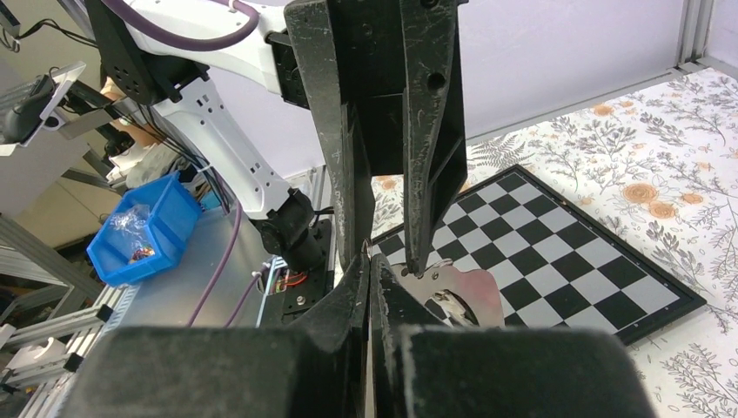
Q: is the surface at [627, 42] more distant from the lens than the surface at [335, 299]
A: Yes.
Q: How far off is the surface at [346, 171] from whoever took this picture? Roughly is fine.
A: 16 cm.
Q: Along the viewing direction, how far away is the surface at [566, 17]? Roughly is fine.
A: 69 cm.
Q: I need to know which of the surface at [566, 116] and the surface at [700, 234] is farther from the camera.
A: The surface at [566, 116].
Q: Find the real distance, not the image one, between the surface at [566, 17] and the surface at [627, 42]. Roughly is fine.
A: 14 cm.
